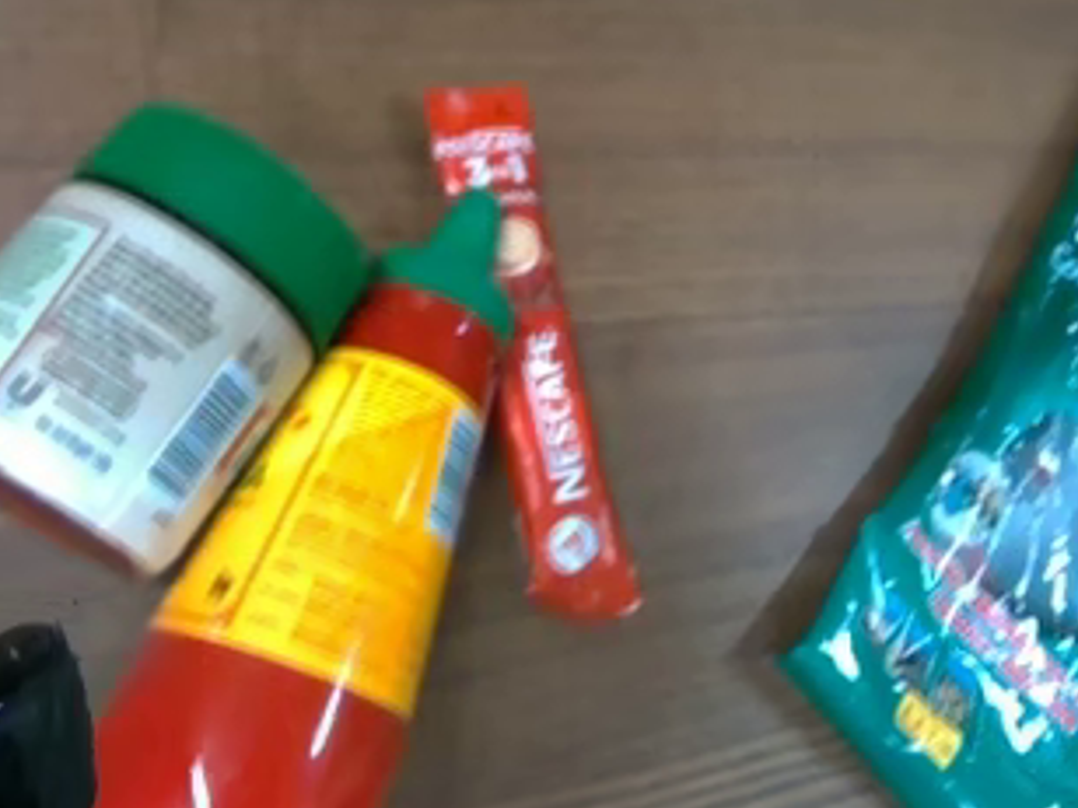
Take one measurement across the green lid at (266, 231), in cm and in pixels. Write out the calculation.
True size ≈ 6.2 cm
Edge pixels: (119, 125), (357, 297)
Size in the image = √((357 − 119)² + (297 − 125)²) = 294 px
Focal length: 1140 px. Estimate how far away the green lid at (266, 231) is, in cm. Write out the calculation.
Depth = focal length × true size ÷ size in the image = 1140 × 6.2 ÷ 294 = 24.0 cm
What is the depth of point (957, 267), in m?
0.405
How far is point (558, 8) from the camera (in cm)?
35.9
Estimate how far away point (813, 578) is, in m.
0.345
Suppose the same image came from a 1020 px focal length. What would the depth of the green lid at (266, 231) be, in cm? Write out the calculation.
Depth = focal length × true size ÷ size in the image = 1020 × 6.2 ÷ 294 = 21.5 cm
